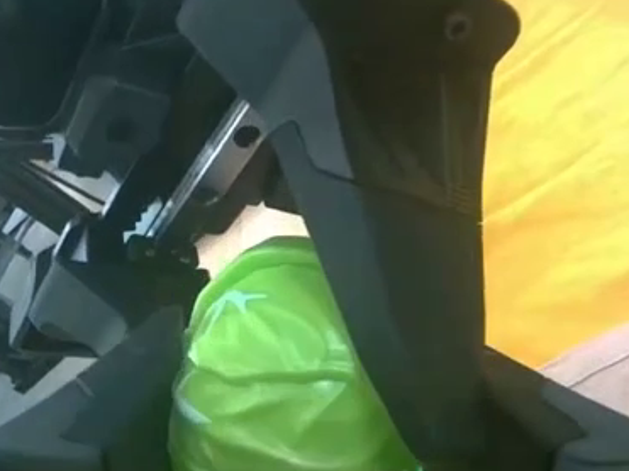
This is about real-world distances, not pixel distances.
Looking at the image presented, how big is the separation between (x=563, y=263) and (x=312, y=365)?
0.762ft

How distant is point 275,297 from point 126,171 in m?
0.068

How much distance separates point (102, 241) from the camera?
13.5cm

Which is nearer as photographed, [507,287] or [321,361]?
[321,361]

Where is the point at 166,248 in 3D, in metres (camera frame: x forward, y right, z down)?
(0.144, -0.040, 0.003)

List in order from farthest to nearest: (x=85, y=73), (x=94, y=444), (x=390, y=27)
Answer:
(x=85, y=73)
(x=390, y=27)
(x=94, y=444)

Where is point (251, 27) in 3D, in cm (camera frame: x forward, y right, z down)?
(8.6, -1.0, -3.3)

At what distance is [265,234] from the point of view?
498 millimetres

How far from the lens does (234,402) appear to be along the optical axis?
7.5 centimetres

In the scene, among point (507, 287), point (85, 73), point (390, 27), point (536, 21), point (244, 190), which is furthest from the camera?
point (536, 21)

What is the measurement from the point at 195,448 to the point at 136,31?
3.42 inches

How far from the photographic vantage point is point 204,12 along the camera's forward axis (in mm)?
89

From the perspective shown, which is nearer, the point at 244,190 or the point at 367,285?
the point at 367,285

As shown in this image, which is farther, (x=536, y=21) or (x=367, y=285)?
(x=536, y=21)

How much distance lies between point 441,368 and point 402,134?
35mm

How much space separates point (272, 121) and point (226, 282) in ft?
0.089

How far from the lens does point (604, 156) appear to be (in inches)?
11.75

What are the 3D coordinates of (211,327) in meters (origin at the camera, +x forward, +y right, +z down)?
(0.083, -0.016, 0.014)

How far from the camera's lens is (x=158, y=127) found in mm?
127

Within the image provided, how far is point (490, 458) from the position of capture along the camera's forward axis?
0.072 meters

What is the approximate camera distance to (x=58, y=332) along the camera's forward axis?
0.133m

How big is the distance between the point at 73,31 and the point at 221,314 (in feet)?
0.240

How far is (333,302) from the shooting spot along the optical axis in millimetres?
84
